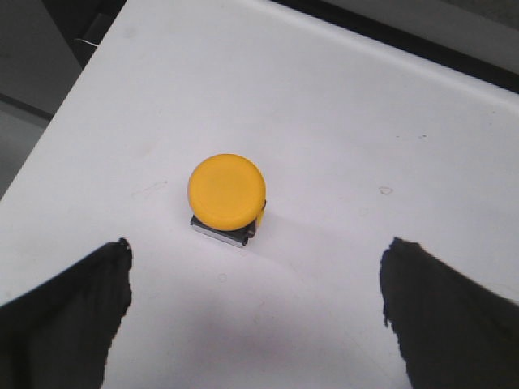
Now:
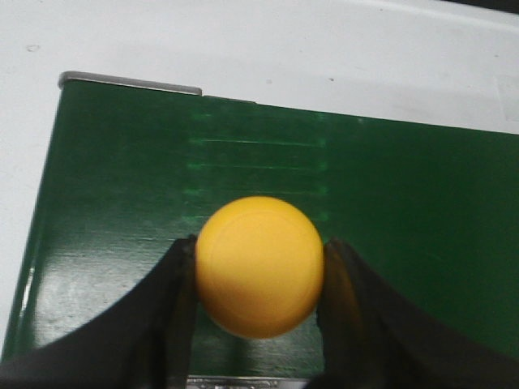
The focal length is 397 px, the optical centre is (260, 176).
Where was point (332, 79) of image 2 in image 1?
out of view
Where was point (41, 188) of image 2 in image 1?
out of view
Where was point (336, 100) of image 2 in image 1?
out of view
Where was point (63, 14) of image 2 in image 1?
[416, 154]
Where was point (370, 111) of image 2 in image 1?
out of view
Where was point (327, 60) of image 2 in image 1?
out of view
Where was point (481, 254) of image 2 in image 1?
out of view
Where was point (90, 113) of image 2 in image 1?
out of view
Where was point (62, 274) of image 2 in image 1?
out of view
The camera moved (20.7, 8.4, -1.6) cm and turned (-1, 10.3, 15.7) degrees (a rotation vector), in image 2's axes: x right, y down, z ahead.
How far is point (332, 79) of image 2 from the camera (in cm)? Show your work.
Match in image 1: out of view, so can't triangulate
Estimated depth ≈ 34.0 cm
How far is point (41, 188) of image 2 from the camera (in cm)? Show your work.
Match in image 1: out of view, so can't triangulate
Estimated depth ≈ 20.8 cm
